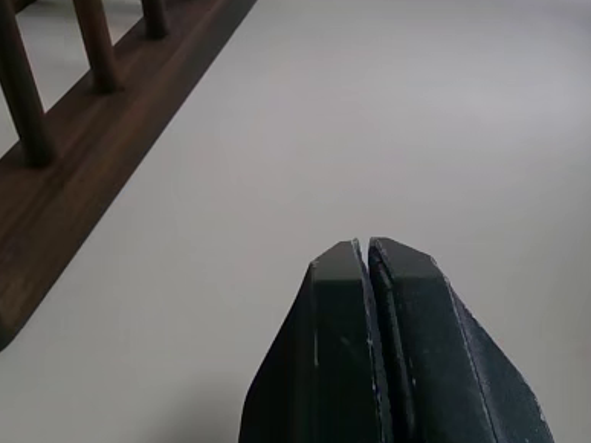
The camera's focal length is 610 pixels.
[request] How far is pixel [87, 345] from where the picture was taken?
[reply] 143 mm
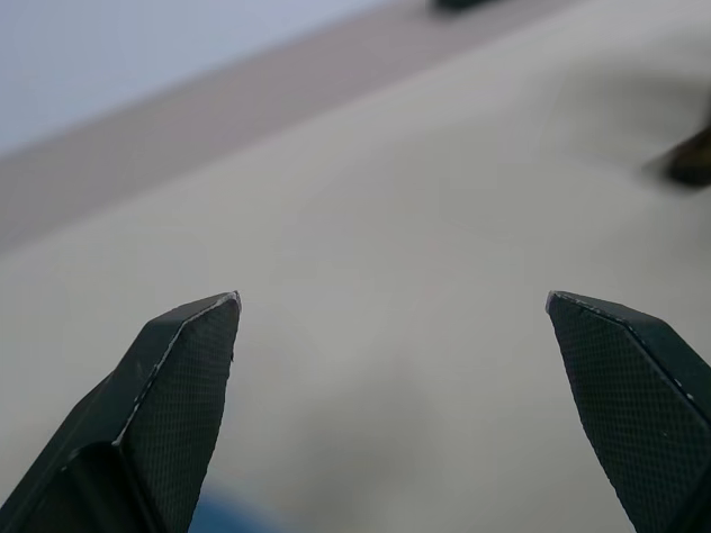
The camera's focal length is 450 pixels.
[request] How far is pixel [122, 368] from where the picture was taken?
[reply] 65 mm
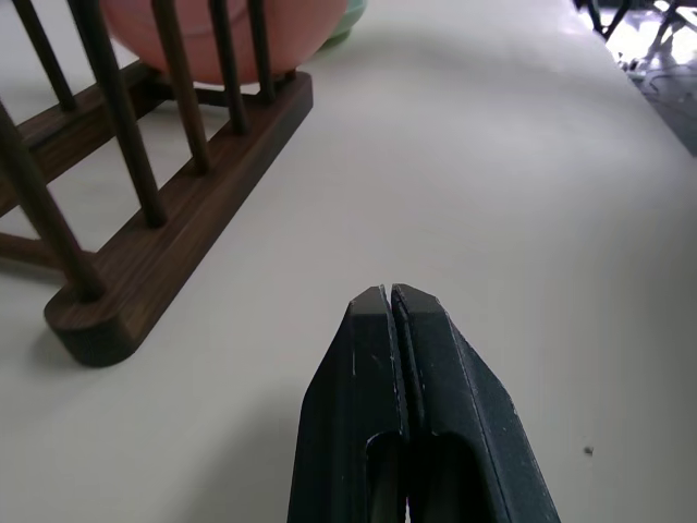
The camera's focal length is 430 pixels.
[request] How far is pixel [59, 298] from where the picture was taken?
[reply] 137 mm
